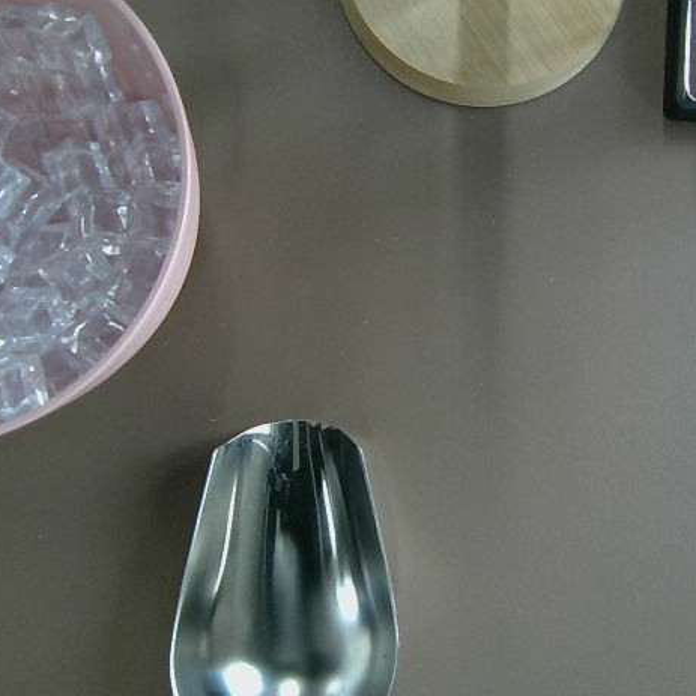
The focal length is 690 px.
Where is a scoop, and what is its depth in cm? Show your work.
Position in the image: (287, 606)
Edges: (188, 558), (384, 558)
Span in pixels = 384 - 188 = 196 px
Real span ~ 8.6 cm
Depth = focal length * real span / span in pixels = 690 * 8.6 / 196 = 30.3 cm
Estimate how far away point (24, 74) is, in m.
0.30
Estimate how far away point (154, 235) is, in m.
0.29
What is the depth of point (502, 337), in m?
0.35
